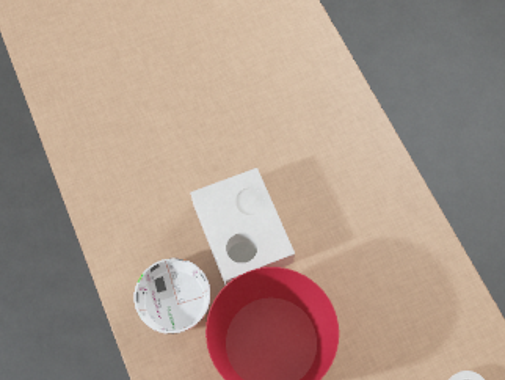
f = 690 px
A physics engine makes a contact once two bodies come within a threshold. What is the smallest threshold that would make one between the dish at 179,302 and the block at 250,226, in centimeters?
2
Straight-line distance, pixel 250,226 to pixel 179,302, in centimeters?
15
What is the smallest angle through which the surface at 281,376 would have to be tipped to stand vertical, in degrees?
90
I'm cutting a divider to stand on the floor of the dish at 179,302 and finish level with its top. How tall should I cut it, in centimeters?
3
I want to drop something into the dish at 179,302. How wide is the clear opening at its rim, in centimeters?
10
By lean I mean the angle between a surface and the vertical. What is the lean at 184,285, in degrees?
90
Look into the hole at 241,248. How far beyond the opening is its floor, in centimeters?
4
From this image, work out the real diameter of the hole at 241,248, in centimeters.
4
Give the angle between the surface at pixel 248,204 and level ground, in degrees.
2
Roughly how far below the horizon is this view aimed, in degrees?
68
